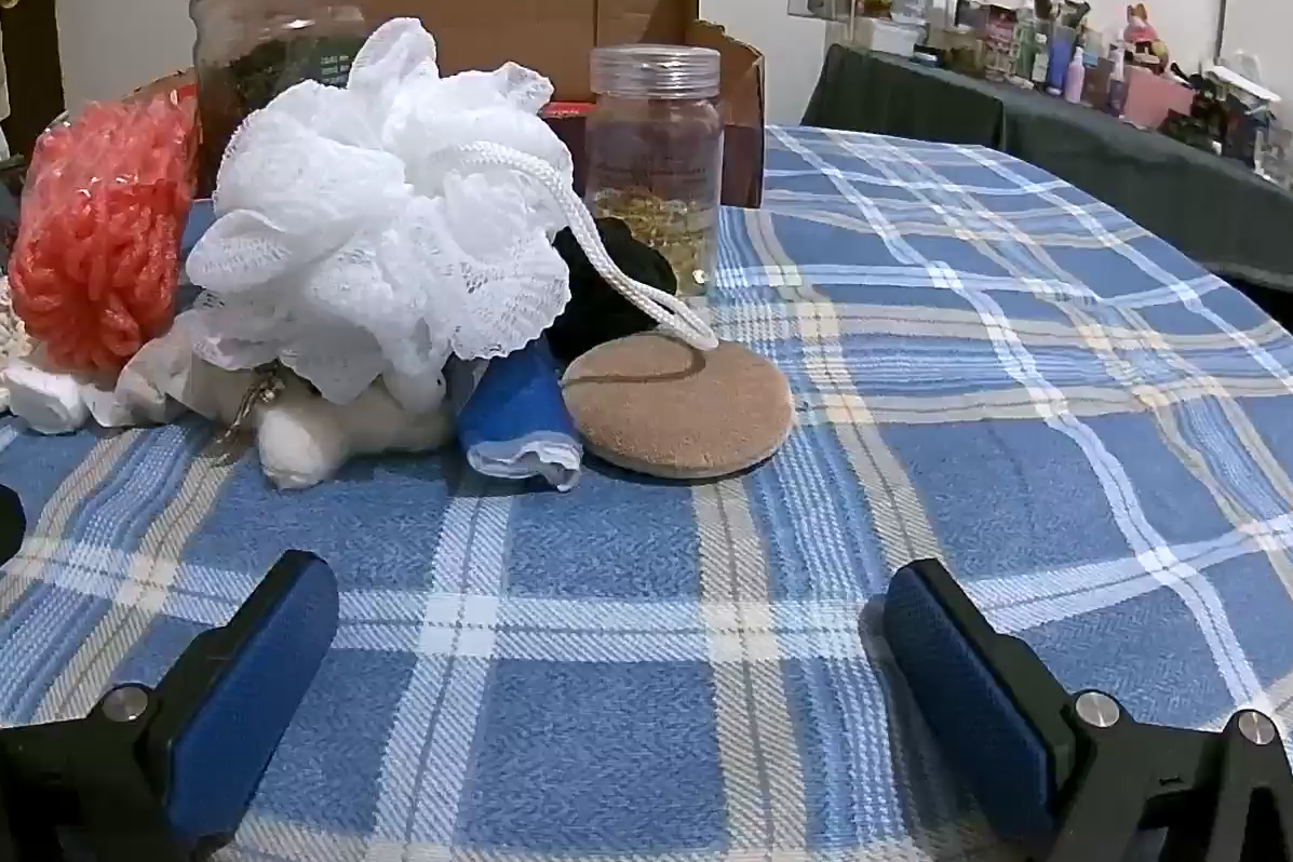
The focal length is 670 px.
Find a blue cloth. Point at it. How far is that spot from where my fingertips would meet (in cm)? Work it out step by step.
Where the fingertips would meet: pixel (613, 557), depth ≈ 12.9 cm
Blue cloth: pixel (514, 422), depth ≈ 13.1 cm
Ahead = object depth − fingertip depth = 13.1 − 12.9 = 0.2 cm
Right of the fingertips ≈ -2.0 cm
Down from the fingertips ≈ -2.7 cm
Total distance = √(ahead² + right² + down²) = √(0.2² + (-2.0)² + (-2.7)²) = 3.4 cm
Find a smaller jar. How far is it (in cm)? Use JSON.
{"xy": [652, 135], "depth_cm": 18.8}
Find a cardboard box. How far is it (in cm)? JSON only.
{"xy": [538, 3], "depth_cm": 46.2}
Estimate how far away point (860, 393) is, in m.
0.167
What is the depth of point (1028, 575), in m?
0.110
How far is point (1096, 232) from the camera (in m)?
0.298
